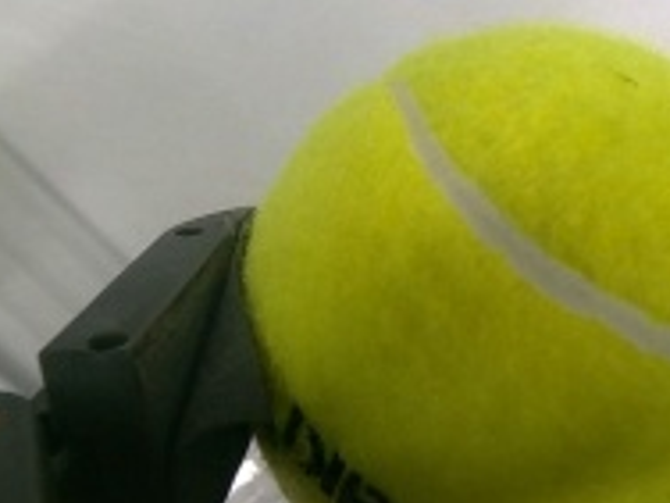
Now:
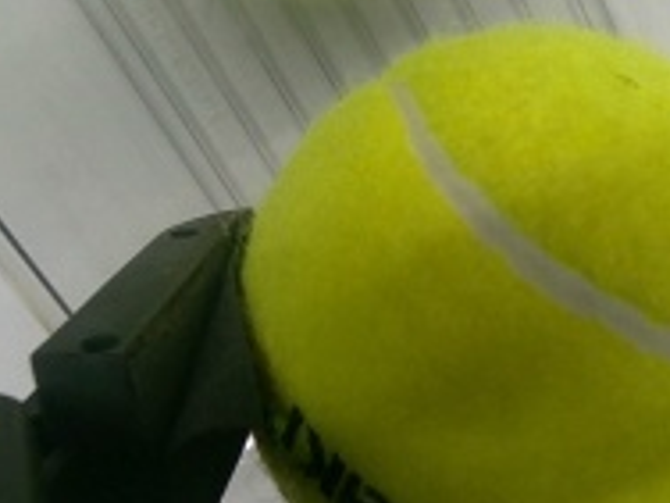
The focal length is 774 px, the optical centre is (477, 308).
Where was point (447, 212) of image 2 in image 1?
moved
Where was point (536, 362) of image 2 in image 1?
moved
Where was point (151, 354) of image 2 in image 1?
on the gripper
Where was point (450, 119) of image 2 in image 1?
moved
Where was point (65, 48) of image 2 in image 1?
out of view
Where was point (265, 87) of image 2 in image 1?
out of view
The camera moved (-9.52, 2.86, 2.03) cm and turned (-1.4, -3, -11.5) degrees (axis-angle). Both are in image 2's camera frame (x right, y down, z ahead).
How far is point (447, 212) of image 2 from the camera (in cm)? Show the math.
Same point in image 1: it moved, so can't triangulate
Depth ≈ 7.7 cm
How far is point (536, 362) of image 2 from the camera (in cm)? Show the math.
Same point in image 1: it moved, so can't triangulate
Depth ≈ 7.4 cm
